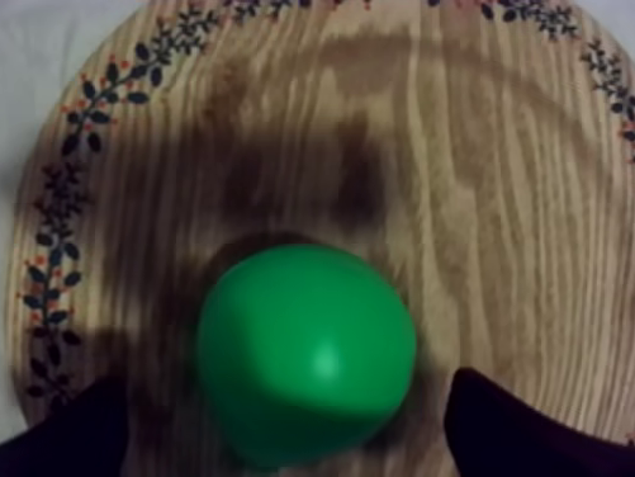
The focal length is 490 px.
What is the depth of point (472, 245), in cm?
18.8
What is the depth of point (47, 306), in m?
0.186
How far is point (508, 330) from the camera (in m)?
0.187
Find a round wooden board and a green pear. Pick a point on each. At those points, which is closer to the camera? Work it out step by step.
Round wooden board: pixel (512, 203), depth ≈ 18.7 cm
Green pear: pixel (306, 353), depth ≈ 13.5 cm
Comparison: 13.5 < 18.7
Closer: green pear
